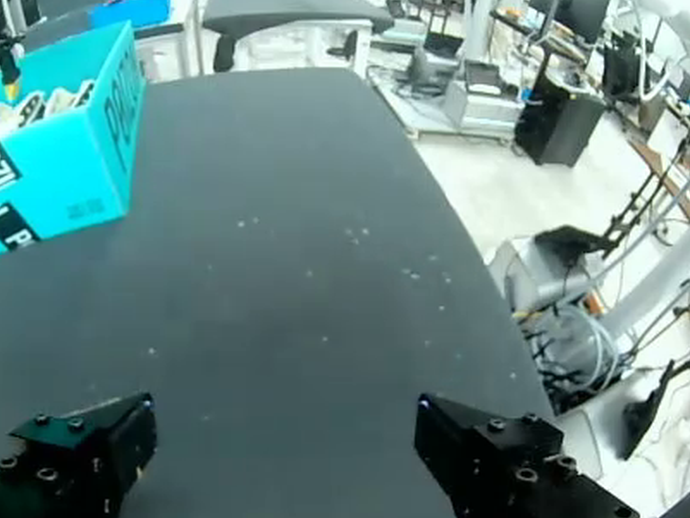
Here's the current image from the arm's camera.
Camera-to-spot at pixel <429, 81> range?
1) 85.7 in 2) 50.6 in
1
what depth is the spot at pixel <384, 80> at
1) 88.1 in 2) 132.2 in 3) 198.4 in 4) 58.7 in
1
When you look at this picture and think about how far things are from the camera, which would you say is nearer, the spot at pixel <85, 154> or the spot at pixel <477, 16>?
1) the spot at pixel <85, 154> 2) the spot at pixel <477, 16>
1
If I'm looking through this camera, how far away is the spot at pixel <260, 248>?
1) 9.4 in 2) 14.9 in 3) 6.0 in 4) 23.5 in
2
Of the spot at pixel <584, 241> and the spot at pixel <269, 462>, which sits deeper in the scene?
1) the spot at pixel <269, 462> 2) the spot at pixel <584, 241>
2
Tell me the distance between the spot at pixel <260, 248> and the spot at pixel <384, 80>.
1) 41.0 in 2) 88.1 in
2
